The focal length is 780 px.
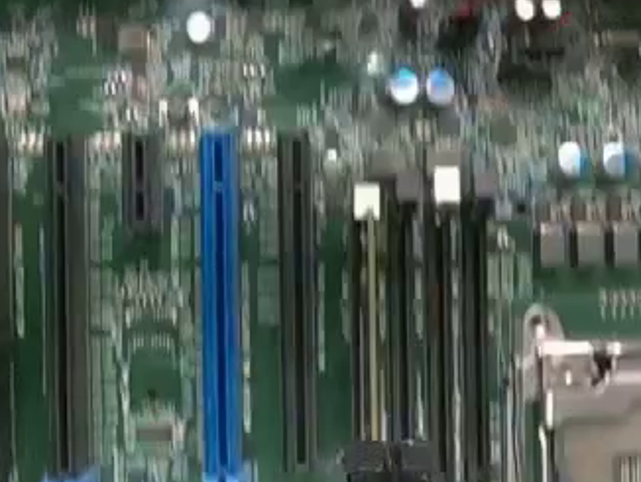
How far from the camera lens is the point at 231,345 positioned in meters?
0.206

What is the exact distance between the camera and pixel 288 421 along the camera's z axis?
0.673ft

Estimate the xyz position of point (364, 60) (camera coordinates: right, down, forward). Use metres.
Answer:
(0.012, -0.050, 0.215)

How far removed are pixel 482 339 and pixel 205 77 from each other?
0.344 feet

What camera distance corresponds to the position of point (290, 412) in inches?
8.10

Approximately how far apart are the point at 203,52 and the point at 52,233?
63 mm

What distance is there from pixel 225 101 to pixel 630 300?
0.126 metres

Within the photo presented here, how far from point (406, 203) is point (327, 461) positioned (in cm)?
7.4

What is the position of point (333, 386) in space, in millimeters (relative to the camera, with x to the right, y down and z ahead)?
(4, 40, 213)

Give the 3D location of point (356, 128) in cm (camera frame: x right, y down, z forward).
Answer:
(1.0, -3.1, 21.4)

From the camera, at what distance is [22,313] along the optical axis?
21.2 centimetres

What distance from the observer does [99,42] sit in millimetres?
212

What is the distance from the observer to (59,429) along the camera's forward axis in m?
0.206

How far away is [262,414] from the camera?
21.3cm

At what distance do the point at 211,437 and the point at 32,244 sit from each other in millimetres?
71

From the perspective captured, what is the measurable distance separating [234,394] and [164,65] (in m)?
0.091

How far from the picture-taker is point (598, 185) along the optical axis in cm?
21.6

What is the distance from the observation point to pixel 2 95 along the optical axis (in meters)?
0.212
